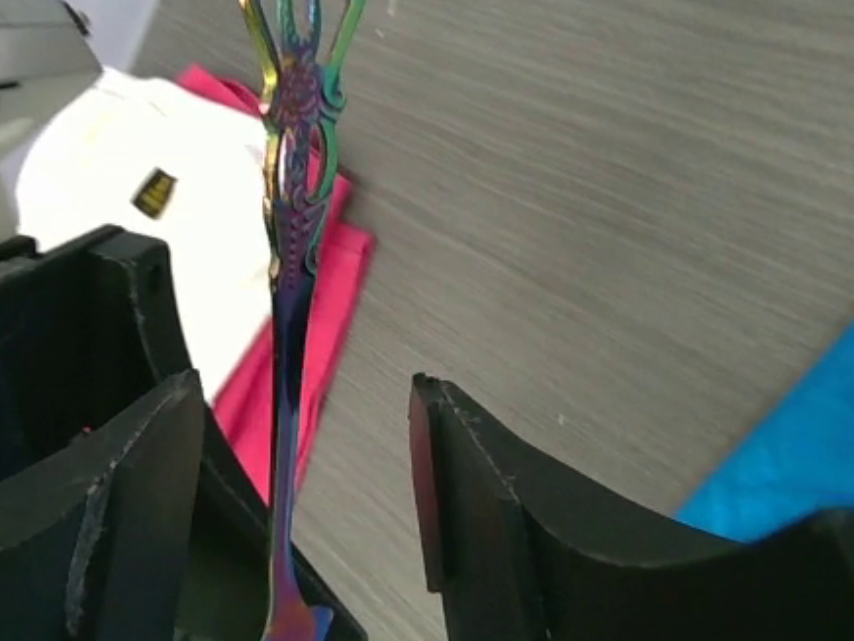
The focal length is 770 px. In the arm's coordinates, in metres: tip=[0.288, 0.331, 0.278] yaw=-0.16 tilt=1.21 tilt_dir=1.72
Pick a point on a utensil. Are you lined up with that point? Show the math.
Utensil: at (302, 95)
Where the gripper would land, going straight down: (305, 397)
Offset right in the image ≈ 0.028 m
Offset up in the image ≈ 0.041 m
Image right, in the arm's axes = (cos(yaw), sin(yaw)) = (cos(-0.16), sin(-0.16)) = (0.987, -0.159)
Image up, in the arm's axes = (-sin(yaw), cos(yaw)) = (0.159, 0.987)
Move = offset right × image right + offset up × image up = 0.028 × (0.987, -0.159) + 0.041 × (0.159, 0.987) = (0.034, 0.036) m
Target = tip + move = (0.288, 0.331) + (0.034, 0.036) = (0.322, 0.367) m
Distance to move = √(0.034² + 0.036²) = 0.050 m
Lined up (within 0.02 m)? 0.050 ≥ 0.02, so no
